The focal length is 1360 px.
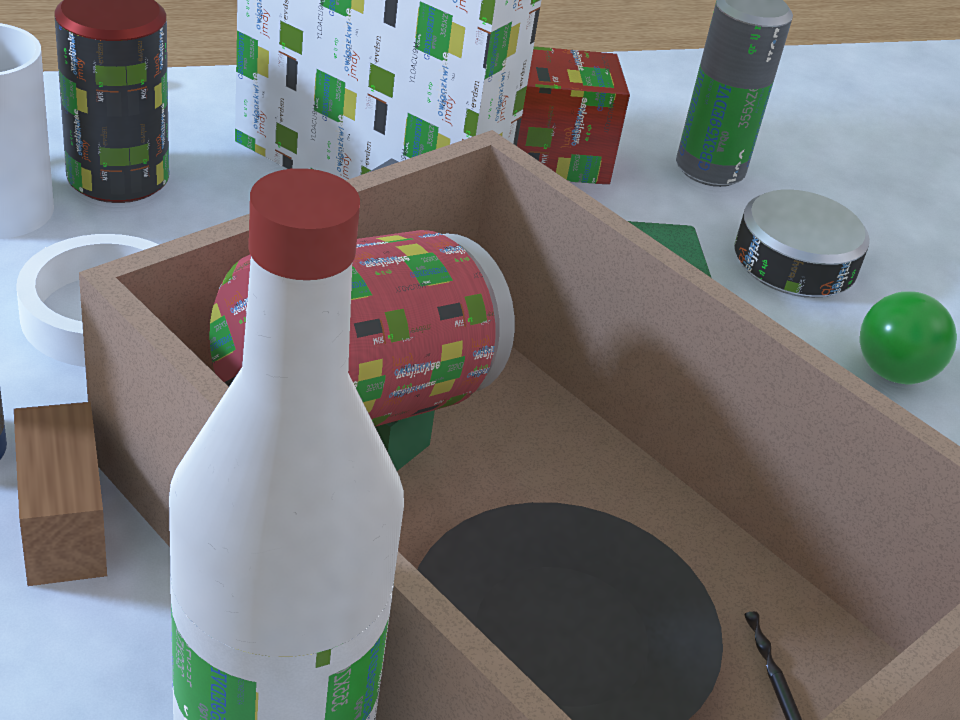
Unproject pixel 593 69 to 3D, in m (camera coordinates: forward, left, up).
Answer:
(0.953, -0.079, 0.203)

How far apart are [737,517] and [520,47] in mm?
310

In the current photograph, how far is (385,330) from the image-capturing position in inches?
23.65

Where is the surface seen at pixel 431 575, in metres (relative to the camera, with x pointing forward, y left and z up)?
(0.648, 0.023, -0.103)

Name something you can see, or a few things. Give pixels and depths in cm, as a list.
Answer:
- can (801, 243): 88.6 cm
- block (59, 493): 62.1 cm

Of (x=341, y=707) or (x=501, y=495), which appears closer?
(x=341, y=707)

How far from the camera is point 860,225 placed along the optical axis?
2.996 ft

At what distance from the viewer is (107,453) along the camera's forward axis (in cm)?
68.3

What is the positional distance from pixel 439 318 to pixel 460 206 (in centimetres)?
16.6

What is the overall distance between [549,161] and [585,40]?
1.946 metres

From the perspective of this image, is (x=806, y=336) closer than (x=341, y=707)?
No

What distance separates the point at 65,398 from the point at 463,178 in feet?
0.816

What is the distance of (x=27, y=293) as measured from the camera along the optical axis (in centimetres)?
76.2

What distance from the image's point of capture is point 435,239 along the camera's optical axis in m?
0.658

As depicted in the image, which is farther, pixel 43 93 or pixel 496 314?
pixel 43 93

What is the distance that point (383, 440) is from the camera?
27.48 inches

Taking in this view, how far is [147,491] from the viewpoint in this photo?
66.0cm

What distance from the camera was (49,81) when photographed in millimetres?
988
